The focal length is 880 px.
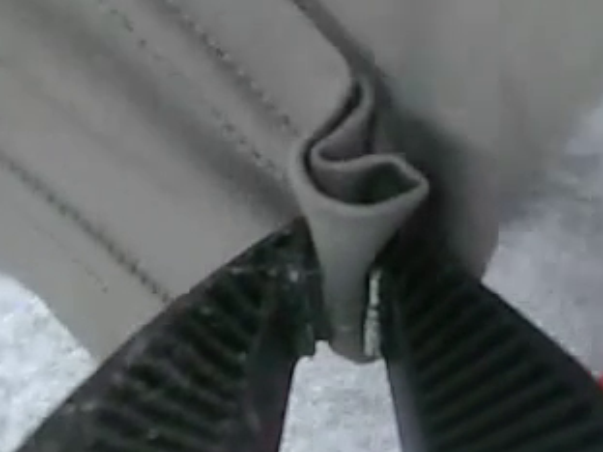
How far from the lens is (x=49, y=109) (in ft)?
0.471

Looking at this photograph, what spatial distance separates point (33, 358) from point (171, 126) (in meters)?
0.064

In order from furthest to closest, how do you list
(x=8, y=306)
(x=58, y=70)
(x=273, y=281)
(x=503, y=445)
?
1. (x=8, y=306)
2. (x=58, y=70)
3. (x=273, y=281)
4. (x=503, y=445)

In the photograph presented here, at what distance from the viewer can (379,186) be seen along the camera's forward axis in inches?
5.22

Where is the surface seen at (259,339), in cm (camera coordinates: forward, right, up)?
(10.7, -0.5, -1.3)

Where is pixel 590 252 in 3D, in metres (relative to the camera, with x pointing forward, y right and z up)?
(0.148, 0.050, -0.005)

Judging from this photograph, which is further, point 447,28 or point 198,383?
point 447,28

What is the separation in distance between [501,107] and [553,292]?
4.1cm

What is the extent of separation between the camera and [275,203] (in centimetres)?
14.3

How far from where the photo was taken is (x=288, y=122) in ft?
0.446

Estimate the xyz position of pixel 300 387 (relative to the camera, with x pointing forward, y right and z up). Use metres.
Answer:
(0.174, 0.000, -0.031)

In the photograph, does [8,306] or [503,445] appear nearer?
[503,445]

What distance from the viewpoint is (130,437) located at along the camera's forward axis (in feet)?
0.306

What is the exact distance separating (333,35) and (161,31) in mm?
26

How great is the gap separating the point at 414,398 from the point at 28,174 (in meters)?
0.081

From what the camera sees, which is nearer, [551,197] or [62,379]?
[551,197]

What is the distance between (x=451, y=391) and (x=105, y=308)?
0.079 m

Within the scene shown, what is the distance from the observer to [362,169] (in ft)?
0.427

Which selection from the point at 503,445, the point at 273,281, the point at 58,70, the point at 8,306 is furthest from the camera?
the point at 8,306

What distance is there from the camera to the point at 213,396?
9.9 centimetres

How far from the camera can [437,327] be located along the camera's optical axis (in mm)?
109

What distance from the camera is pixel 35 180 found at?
0.494 ft

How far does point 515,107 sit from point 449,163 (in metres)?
0.014
